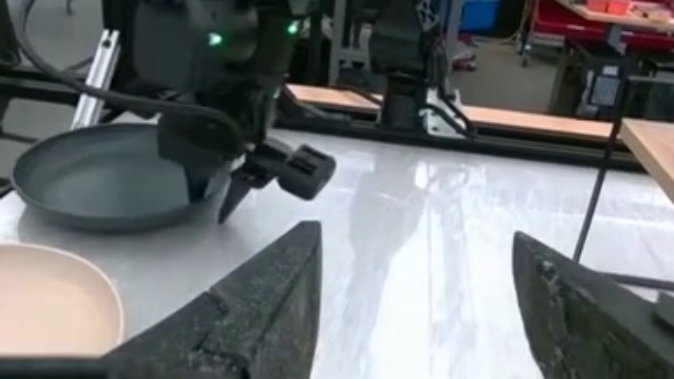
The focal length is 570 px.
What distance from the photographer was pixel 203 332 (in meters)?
0.067

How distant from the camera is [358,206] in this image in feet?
1.837

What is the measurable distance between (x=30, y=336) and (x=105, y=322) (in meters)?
0.050

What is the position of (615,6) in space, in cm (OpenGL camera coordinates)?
(142.5, 93.7, -278.1)

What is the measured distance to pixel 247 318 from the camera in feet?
0.231

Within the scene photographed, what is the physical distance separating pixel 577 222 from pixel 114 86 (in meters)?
0.553

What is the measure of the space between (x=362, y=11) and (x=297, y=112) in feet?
7.496

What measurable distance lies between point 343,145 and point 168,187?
21.5 centimetres

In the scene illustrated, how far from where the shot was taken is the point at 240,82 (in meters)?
0.403

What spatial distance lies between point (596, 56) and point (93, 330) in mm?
2792

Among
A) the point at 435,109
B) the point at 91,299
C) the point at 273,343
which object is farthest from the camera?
the point at 435,109

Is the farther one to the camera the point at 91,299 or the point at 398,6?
the point at 398,6

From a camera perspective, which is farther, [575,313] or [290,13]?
[290,13]

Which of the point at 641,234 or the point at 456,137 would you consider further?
the point at 456,137

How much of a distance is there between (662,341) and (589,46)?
310.6 cm

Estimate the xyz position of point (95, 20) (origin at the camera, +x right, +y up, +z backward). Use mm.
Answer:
(-1577, 1107, -3656)

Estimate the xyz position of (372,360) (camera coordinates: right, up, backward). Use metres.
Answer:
(0.024, -0.113, -0.387)

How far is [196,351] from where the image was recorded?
0.204ft

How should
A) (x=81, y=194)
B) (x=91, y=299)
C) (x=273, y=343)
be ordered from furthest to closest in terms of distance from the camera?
(x=81, y=194)
(x=91, y=299)
(x=273, y=343)

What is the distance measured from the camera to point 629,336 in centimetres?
6.7

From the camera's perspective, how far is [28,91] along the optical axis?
2.408 ft

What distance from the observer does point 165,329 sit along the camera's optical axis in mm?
69

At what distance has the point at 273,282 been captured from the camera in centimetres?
8.1
